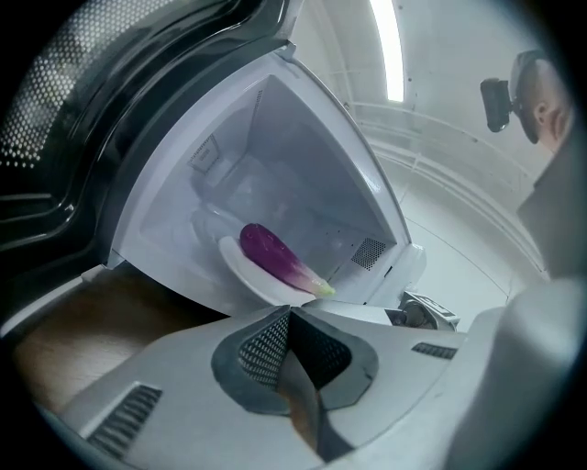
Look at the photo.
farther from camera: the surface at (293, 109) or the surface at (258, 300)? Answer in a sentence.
When the surface at (293, 109) and the surface at (258, 300) are compared by camera distance, the farther is the surface at (258, 300).
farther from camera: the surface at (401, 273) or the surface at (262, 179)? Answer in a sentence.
When the surface at (401, 273) and the surface at (262, 179) are compared by camera distance, the farther is the surface at (262, 179).
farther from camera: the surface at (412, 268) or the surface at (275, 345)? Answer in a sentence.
When the surface at (412, 268) and the surface at (275, 345) are compared by camera distance, the farther is the surface at (412, 268).
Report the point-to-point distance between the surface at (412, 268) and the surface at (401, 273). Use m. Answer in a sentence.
The distance of the surface at (412, 268) from the surface at (401, 273) is about 0.02 metres.
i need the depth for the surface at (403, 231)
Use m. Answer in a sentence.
The distance between the lens and the surface at (403, 231) is 0.20 metres.
